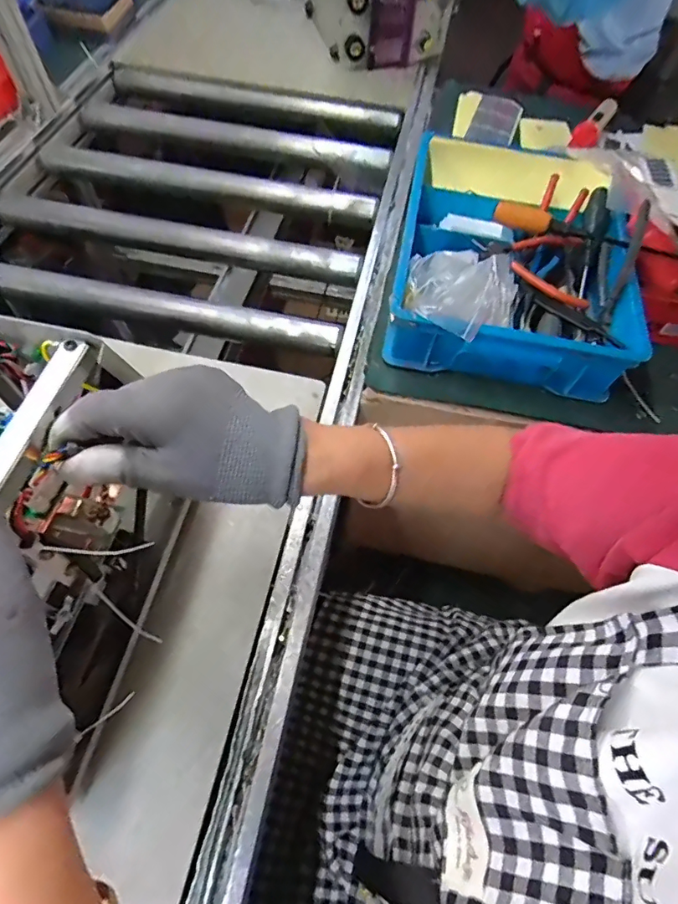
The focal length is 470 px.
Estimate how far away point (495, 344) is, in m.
0.568
